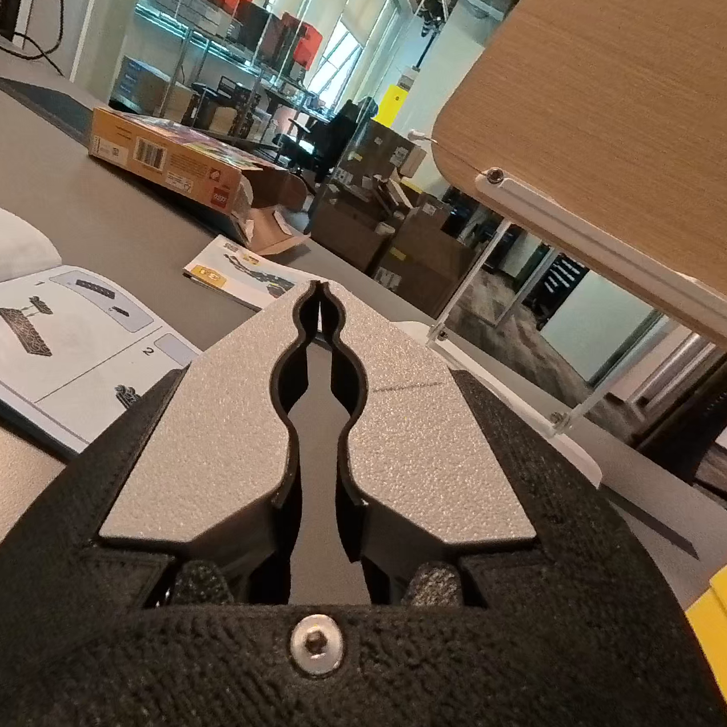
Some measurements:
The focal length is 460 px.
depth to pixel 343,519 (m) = 0.203
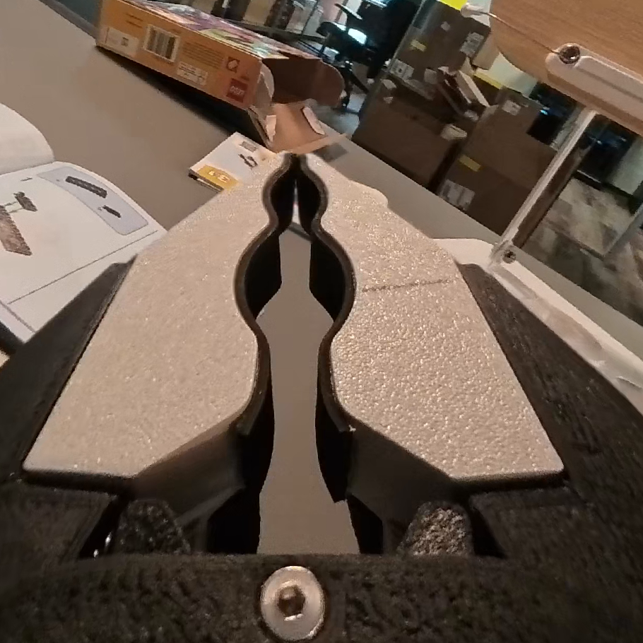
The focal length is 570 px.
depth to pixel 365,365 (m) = 0.081
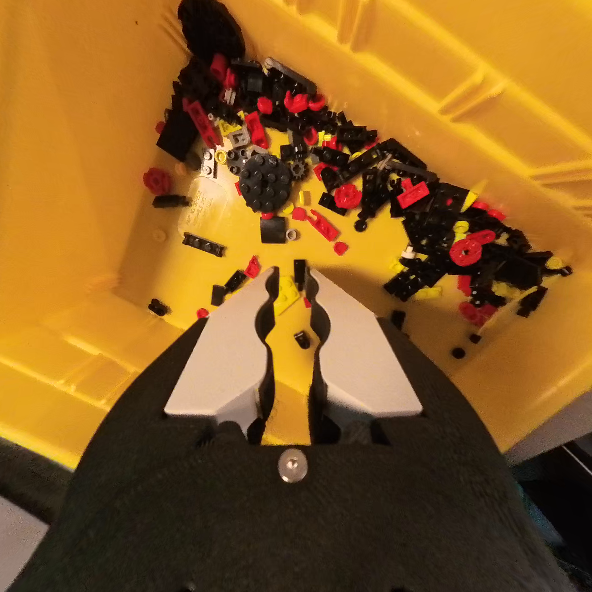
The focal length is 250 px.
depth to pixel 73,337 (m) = 0.152
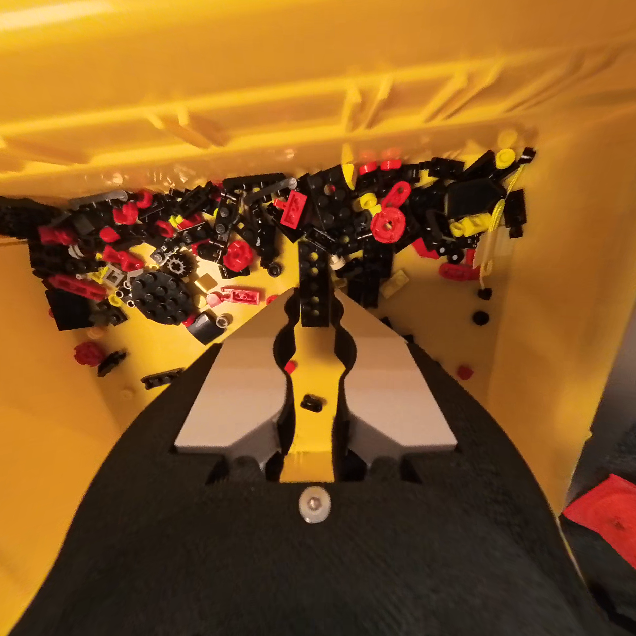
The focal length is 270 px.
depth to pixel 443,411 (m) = 0.072
